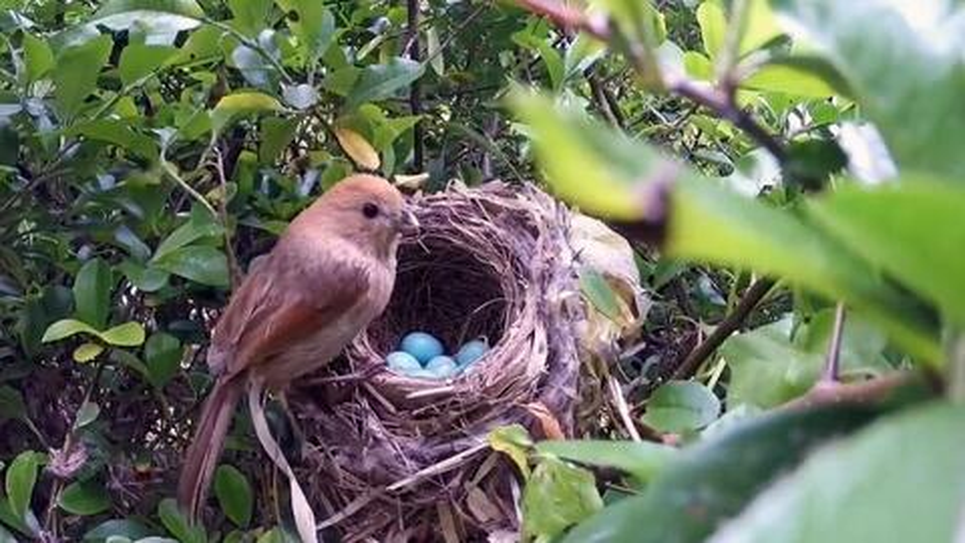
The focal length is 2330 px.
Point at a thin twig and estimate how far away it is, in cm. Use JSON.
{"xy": [224, 220], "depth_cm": 69.6}
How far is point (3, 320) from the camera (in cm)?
70.4
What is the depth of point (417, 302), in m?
0.912
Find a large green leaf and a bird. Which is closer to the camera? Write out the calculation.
Large green leaf: at (710, 218), depth ≈ 33.5 cm
Bird: at (298, 308), depth ≈ 79.6 cm
Compare the depths: 33.5 < 79.6
Answer: large green leaf
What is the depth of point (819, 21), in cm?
36.2
